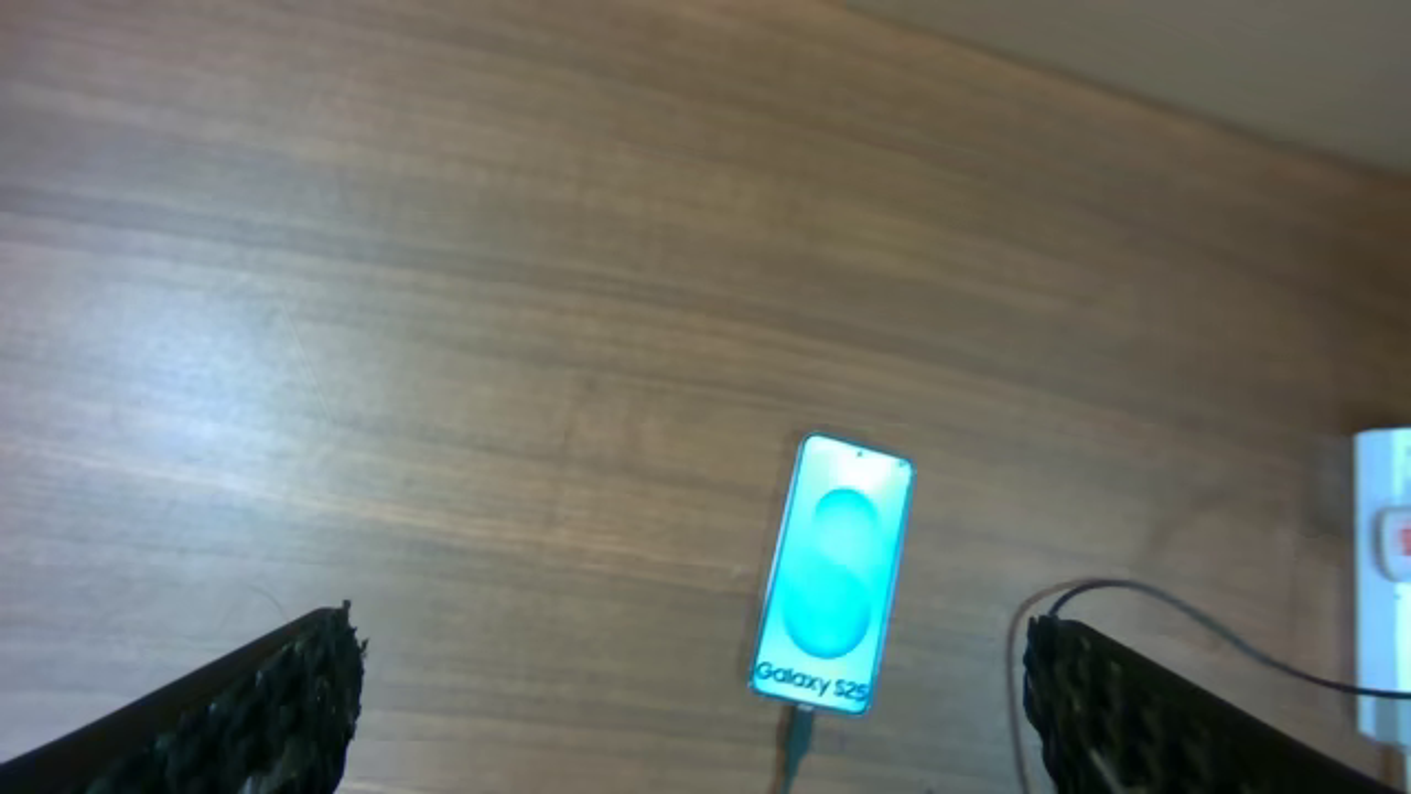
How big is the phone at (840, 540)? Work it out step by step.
Physical size ≈ 14.6 cm
Opposite edges: (806, 702), (861, 445)
Size in the image = √((861 - 806)² + (702 - 445)²) = 263 px
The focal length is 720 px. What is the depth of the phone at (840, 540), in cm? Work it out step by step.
Depth = focal length × physical size / size in the image = 720 × 14.6 / 263 = 40.0 cm
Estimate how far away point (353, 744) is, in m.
0.347
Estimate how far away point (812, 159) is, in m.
0.457
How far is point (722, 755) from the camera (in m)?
0.379
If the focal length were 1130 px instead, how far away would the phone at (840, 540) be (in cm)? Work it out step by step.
Depth = focal length × physical size / size in the image = 1130 × 14.6 / 263 = 62.7 cm
